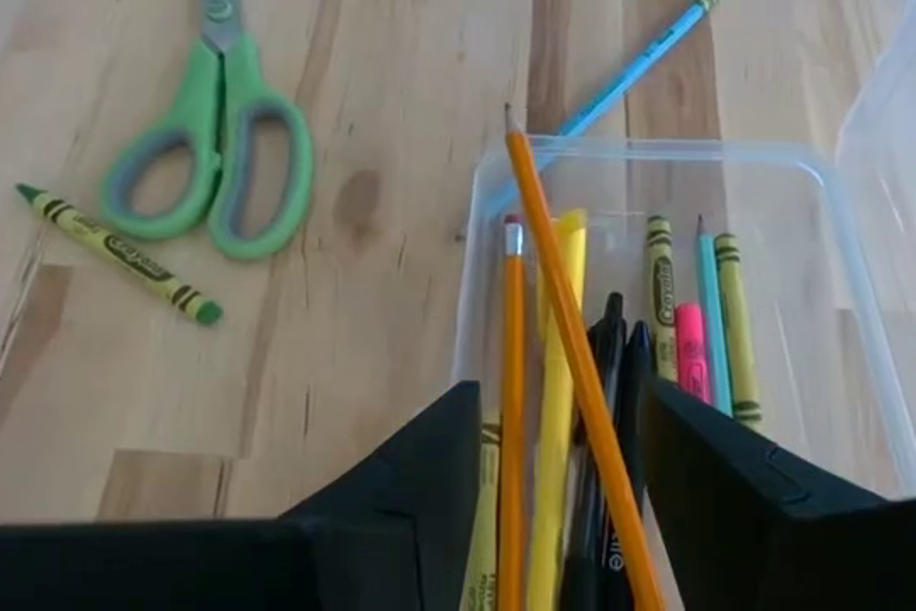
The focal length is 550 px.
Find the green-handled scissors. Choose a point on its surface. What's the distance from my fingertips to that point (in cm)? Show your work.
Where the fingertips would meet: pixel (560, 399), depth ≈ 10.9 cm
Green-handled scissors: pixel (226, 99), depth ≈ 22.2 cm
Forward = object depth - fingertip depth = 22.2 - 10.9 = 11.3 cm
Right of the fingertips ≈ -12.4 cm
Down from the fingertips ≈ -10.2 cm
Distance = √(forward² + right² + down²) = √(11.3² + (-12.4)² + (-10.2)²) = 19.6 cm
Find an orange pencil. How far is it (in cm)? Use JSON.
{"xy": [513, 510], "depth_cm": 17.5}
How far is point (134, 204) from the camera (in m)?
0.21
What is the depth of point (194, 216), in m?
0.21
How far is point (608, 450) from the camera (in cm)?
15.7
